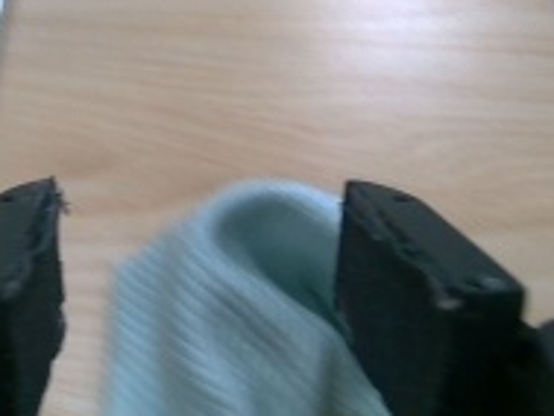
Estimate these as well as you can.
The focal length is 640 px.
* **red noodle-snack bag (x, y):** red noodle-snack bag not visible
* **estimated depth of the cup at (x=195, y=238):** not found
* **cloth position in the image:** (x=218, y=344)
